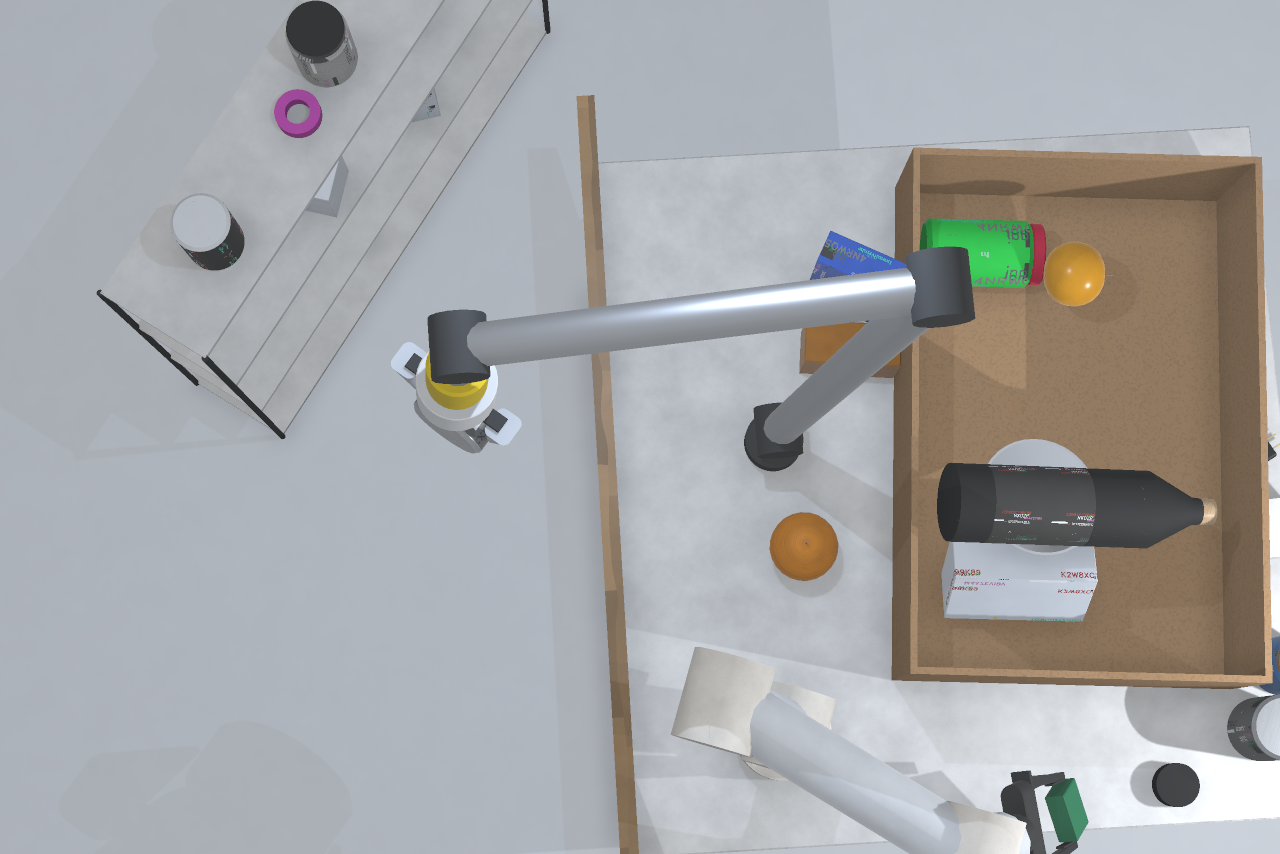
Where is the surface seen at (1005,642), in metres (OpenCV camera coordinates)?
(0.432, 0.255, 2.591)

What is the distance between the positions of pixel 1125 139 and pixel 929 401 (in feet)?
1.347

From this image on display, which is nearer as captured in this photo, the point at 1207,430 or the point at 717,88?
the point at 1207,430

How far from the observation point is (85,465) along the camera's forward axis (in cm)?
340.2

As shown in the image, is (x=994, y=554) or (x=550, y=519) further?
(x=550, y=519)

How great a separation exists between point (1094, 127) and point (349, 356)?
4.061 ft

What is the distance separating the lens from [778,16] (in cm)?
352.5

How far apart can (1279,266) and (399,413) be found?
4.612 ft

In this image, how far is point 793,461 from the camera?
2.598 m

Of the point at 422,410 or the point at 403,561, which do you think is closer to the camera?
the point at 422,410

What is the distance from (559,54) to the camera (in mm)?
3512

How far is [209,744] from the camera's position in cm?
333.6

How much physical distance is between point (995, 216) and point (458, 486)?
1078 mm

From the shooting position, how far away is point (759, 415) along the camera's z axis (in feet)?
8.271

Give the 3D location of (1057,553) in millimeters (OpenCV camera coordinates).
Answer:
(475, 144, 2495)

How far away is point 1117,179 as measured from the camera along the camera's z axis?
2595mm

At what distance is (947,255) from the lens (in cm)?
180.3
